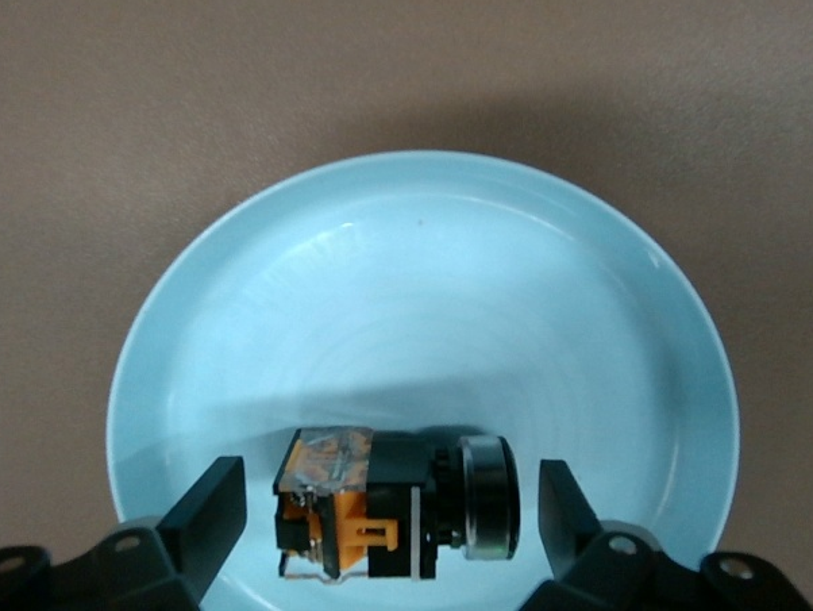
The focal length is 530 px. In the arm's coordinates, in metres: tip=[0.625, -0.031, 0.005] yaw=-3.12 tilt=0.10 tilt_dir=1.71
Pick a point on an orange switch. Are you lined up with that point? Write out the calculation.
Orange switch: pixel (393, 499)
Going straight down, the gripper lands at: (391, 490)
Offset right in the picture ≈ 0.002 m
Offset up in the picture ≈ 0.012 m
Picture right, in the arm's axes = (cos(yaw), sin(yaw)) = (cos(-3.12), sin(-3.12)) = (-1.000, -0.022)
Picture up, in the arm's axes = (-sin(yaw), cos(yaw)) = (0.022, -1.000)
Move = offset right × picture right + offset up × picture up = 0.002 × (-1.000, -0.022) + 0.012 × (0.022, -1.000) = (-0.002, -0.012) m
New position = tip + move = (0.625, -0.031) + (-0.002, -0.012) = (0.623, -0.043) m
Length of the move = √((-0.002)² + (-0.012)²) = 0.012 m
Lined up (within 0.02 m)? 0.012 < 0.02, so yes
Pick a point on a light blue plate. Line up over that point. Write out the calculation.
Light blue plate: pixel (422, 300)
Going straight down, the gripper lands at: (391, 490)
Offset right in the picture ≈ 0.011 m
Offset up in the picture ≈ 0.060 m
Picture right, in the arm's axes = (cos(yaw), sin(yaw)) = (cos(-3.12), sin(-3.12)) = (-1.000, -0.022)
Picture up, in the arm's axes = (-sin(yaw), cos(yaw)) = (0.022, -1.000)
Move = offset right × picture right + offset up × picture up = 0.011 × (-1.000, -0.022) + 0.060 × (0.022, -1.000) = (-0.010, -0.060) m
New position = tip + move = (0.625, -0.031) + (-0.010, -0.060) = (0.615, -0.091) m
Length of the move = √((-0.010)² + (-0.060)²) = 0.061 m
Already lined up (within 0.02 m)? 0.061 ≥ 0.02, so no
